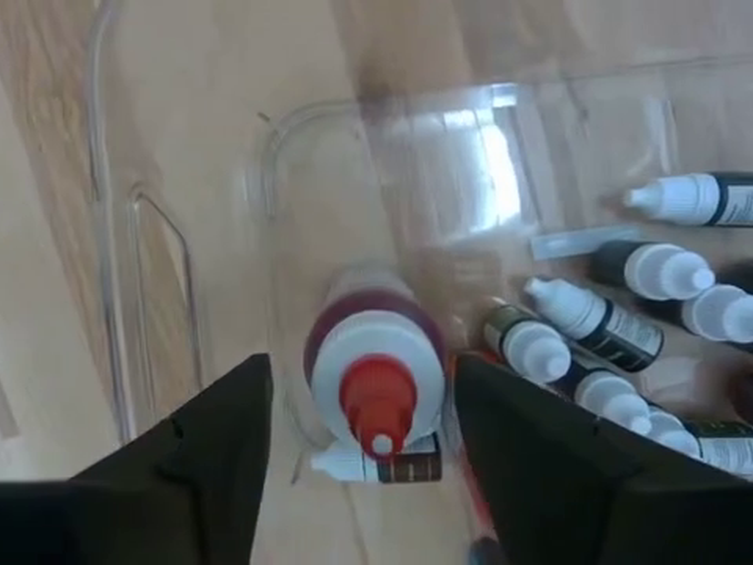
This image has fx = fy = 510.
If I put my fingers on the left side of the red cap at pixel (378, 393), from the camera's view, are they between the red cap at pixel (378, 393) and the small white-capped bottle at pixel (716, 198)?
Answer: No.
If the white cap at pixel (730, 316) and the red cap at pixel (378, 393) swapped places, would the white cap at pixel (730, 316) end up farther from the camera than it is now?
Answer: No.
Which sideways nudge to the red cap at pixel (378, 393) is the risky one with the white cap at pixel (730, 316) nearby, right or left from the camera's view?
Answer: Right.
